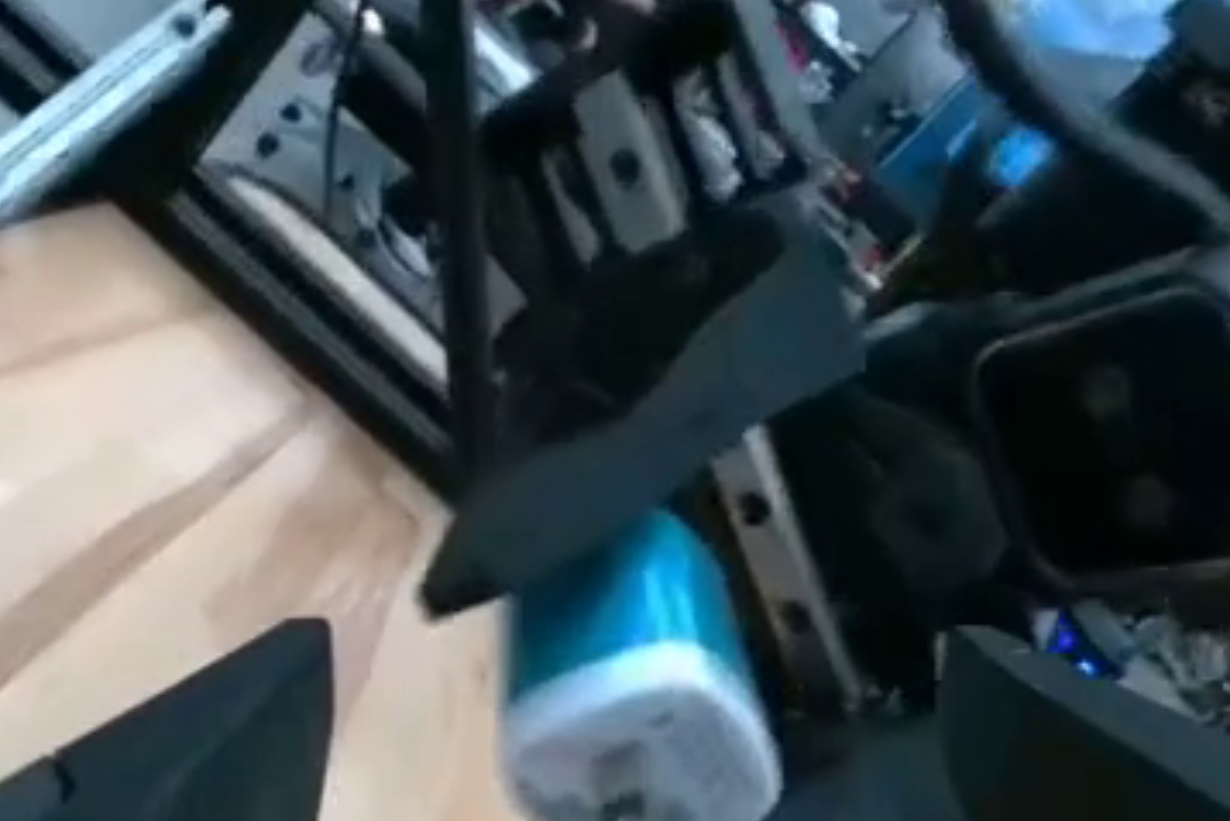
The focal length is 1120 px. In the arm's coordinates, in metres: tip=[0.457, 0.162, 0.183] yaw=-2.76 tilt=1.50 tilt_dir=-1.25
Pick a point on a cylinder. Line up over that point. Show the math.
Cylinder: pixel (620, 699)
Spot straight below the gripper: below the picture
Offset right in the picture ≈ 0.007 m
Offset up in the picture ≈ 0.012 m
Picture right, in the arm's axes = (cos(yaw), sin(yaw)) = (cos(-2.76), sin(-2.76)) = (-0.928, -0.372)
Picture up, in the arm's axes = (-sin(yaw), cos(yaw)) = (0.372, -0.928)
Move = offset right × picture right + offset up × picture up = 0.007 × (-0.928, -0.372) + 0.012 × (0.372, -0.928) = (-0.002, -0.014) m
New position = tip + move = (0.457, 0.162) + (-0.002, -0.014) = (0.455, 0.148) m
Length of the move = √((-0.002)² + (-0.014)²) = 0.014 m
Already lined up (within 0.02 m)? 0.014 < 0.02, so yes
